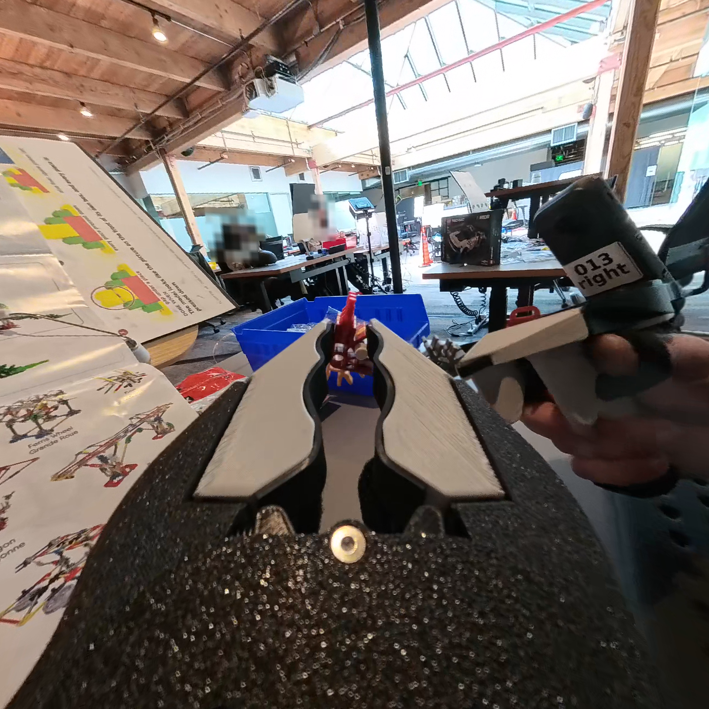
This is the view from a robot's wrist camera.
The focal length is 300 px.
### Looking at this photo, what's the depth of the instruction sheet near (76, 421)? Measure in centimeters. Number only.
16.2

### Looking at this photo, what's the depth of the grey connector near (441, 350)? Measure in centimeters. Number only.
15.2

### Looking at this photo, what's the depth of the point at (565, 106)? Measure in centimeters. Number only.
470.3

